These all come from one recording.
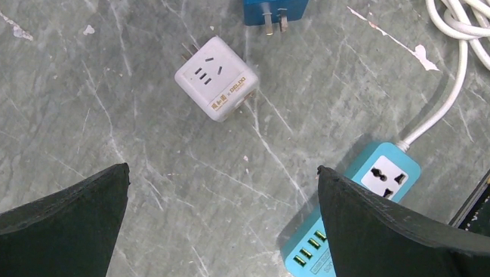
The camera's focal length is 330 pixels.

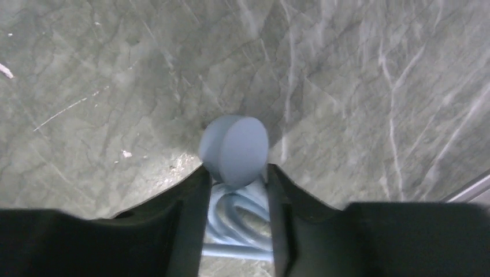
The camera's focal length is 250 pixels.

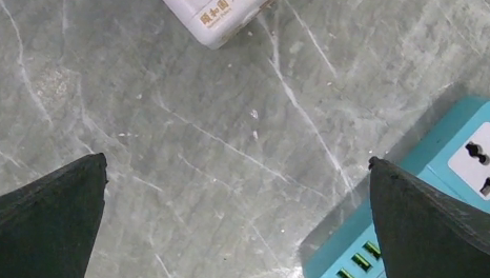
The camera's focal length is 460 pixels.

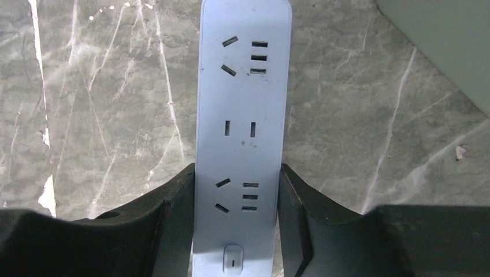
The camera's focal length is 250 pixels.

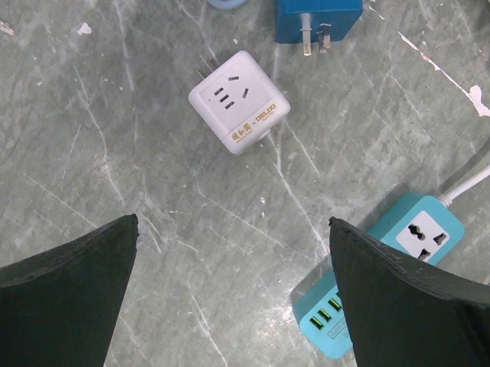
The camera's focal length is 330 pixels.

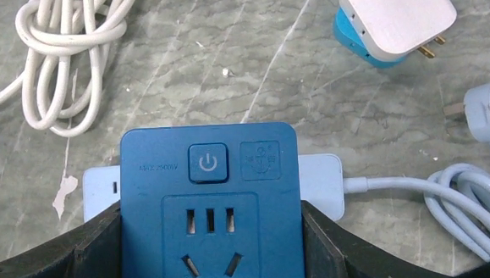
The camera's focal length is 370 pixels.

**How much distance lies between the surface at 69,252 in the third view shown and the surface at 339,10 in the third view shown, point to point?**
~212 millimetres.

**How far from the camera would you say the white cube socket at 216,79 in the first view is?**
~290 millimetres.

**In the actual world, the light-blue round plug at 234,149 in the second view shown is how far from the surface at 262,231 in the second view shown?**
~90 millimetres.

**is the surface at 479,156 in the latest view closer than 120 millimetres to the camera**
No.

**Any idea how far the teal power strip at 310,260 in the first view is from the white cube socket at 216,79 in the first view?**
~194 millimetres.

